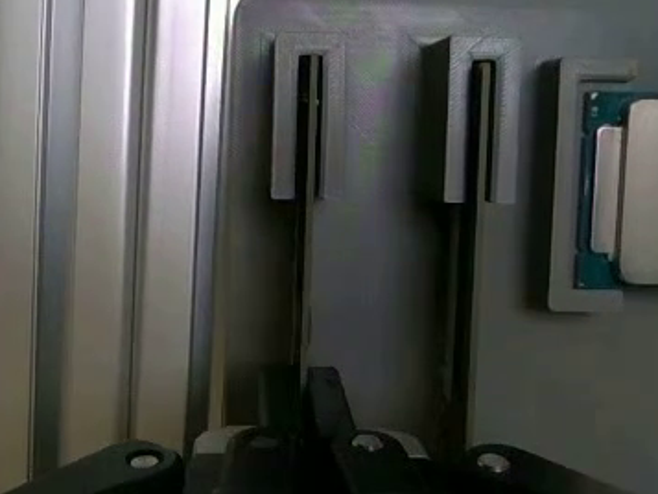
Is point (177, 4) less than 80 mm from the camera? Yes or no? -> No
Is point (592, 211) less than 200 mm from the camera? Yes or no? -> Yes
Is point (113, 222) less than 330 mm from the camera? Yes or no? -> Yes
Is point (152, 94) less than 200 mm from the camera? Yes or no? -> Yes
